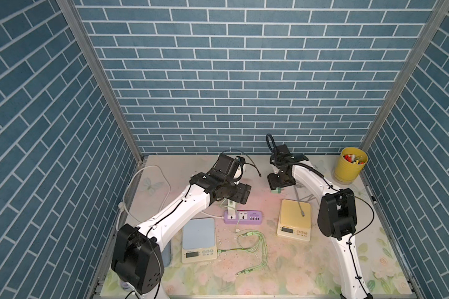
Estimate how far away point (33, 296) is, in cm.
62.5
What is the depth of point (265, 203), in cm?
106.4
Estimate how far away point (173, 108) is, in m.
1.046
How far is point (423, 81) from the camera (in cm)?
83.7
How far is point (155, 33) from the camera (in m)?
0.811
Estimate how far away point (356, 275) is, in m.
0.654
